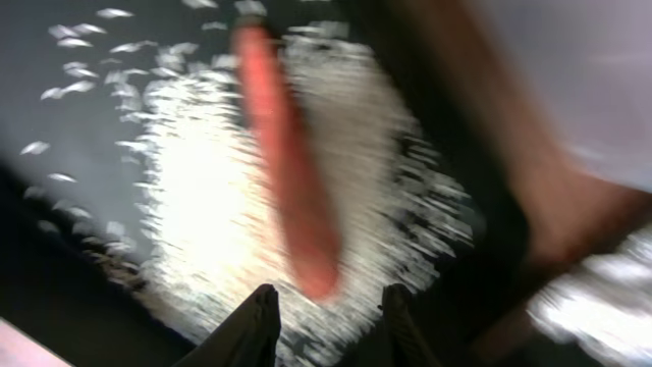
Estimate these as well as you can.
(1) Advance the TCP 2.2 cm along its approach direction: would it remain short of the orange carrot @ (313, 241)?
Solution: yep
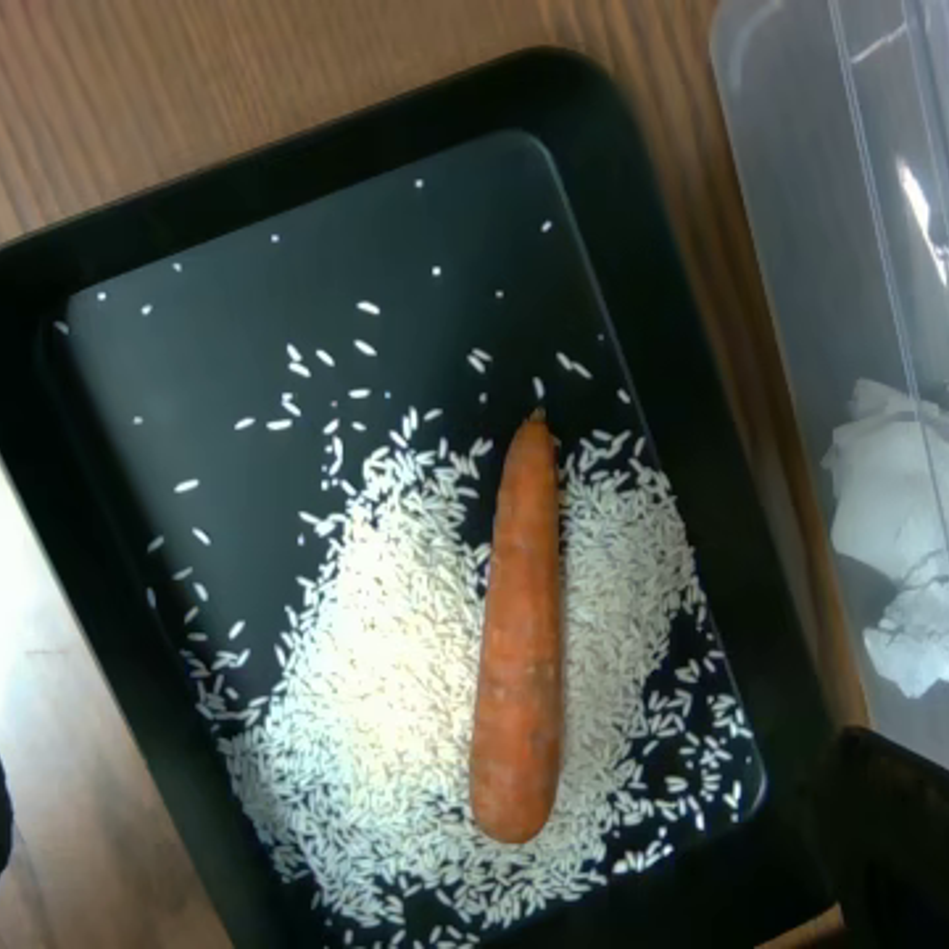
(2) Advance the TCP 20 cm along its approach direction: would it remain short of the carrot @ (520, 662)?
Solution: nope
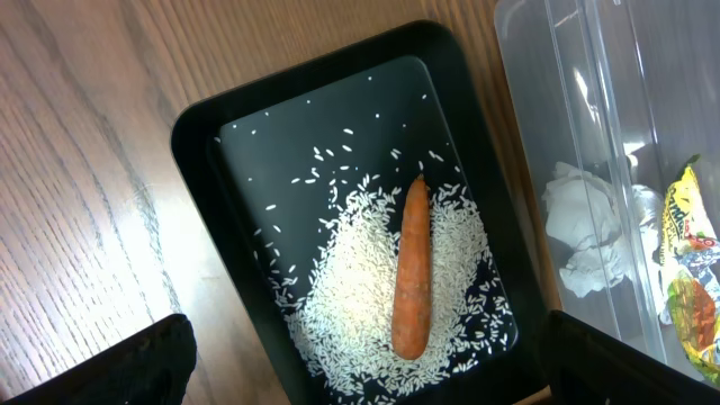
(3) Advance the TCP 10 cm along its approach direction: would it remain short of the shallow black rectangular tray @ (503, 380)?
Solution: yep
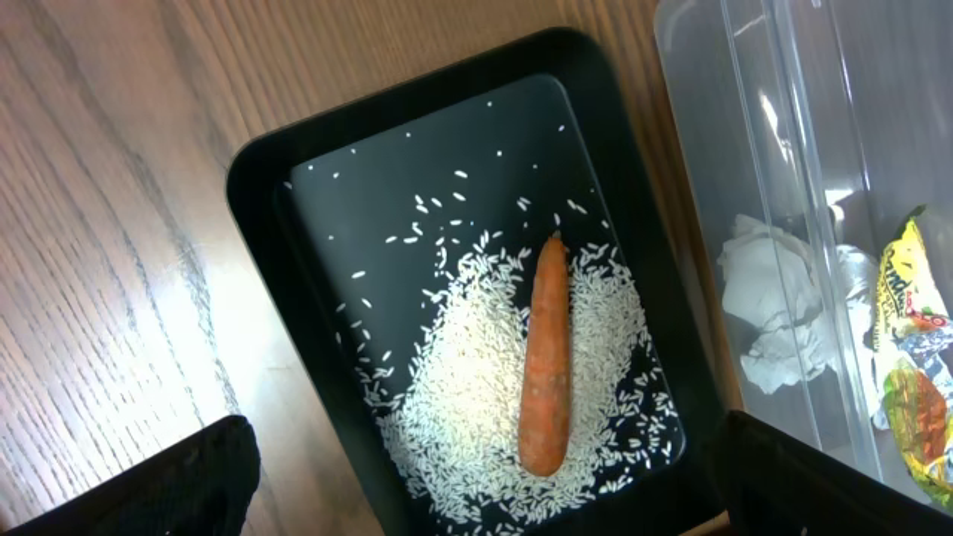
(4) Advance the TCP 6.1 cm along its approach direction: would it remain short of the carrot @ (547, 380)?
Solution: yep
